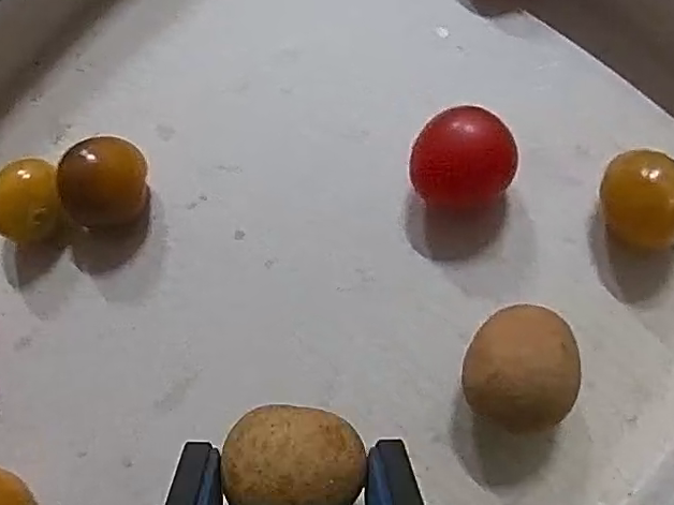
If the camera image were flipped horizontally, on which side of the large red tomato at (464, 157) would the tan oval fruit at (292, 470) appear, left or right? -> right
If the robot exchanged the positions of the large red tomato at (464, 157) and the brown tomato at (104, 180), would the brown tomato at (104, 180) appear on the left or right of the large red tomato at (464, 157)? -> right
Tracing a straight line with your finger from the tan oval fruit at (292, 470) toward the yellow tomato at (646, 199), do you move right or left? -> right
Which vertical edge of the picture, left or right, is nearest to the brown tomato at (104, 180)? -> left
